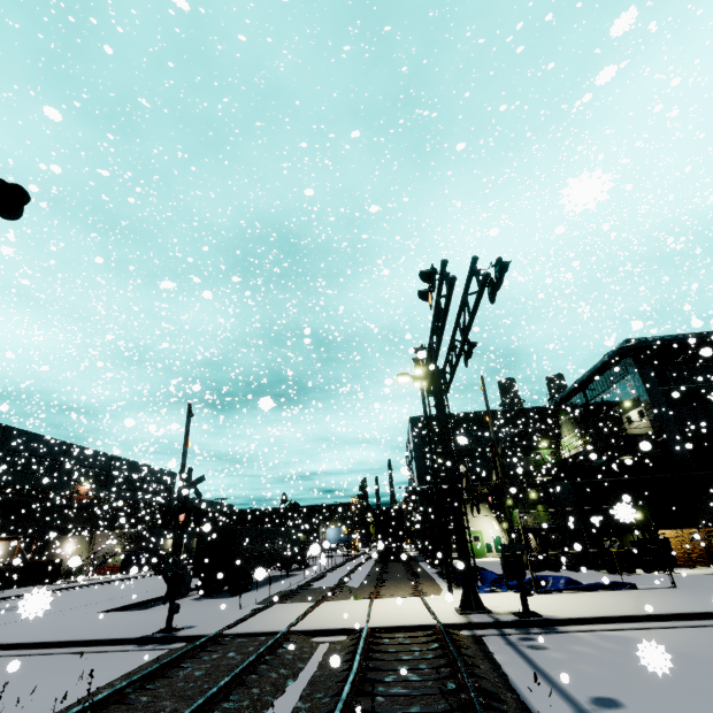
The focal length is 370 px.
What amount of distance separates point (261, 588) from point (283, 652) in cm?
1964

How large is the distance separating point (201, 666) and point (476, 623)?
7.44m

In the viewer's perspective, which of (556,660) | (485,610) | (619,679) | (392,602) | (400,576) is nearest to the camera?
(619,679)

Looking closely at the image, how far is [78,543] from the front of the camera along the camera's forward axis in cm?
4566

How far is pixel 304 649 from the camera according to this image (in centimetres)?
975

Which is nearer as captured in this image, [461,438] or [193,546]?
[461,438]

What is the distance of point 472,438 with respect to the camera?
41966mm

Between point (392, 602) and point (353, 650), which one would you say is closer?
point (353, 650)

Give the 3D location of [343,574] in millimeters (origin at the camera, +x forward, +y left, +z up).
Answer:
(27104, 953, -16208)

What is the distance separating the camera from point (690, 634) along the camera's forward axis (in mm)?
9245

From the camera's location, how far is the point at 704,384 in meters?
26.2

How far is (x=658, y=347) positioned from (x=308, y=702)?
30377 millimetres

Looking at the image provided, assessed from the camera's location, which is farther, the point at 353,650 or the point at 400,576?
the point at 400,576

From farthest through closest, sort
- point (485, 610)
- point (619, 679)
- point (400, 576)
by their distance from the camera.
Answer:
point (400, 576) > point (485, 610) > point (619, 679)

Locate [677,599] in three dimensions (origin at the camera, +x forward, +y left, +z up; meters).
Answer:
(11.93, -10.55, -8.00)

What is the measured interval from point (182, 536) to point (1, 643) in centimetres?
595

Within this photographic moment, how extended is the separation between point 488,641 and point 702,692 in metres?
4.70

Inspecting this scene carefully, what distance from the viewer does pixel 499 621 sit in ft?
34.7

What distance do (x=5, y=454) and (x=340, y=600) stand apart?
42.2m

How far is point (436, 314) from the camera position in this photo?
38.2ft

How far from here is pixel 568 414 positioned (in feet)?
125

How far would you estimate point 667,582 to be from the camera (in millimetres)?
16251

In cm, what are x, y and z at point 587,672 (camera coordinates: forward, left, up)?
(727, -462, -632)
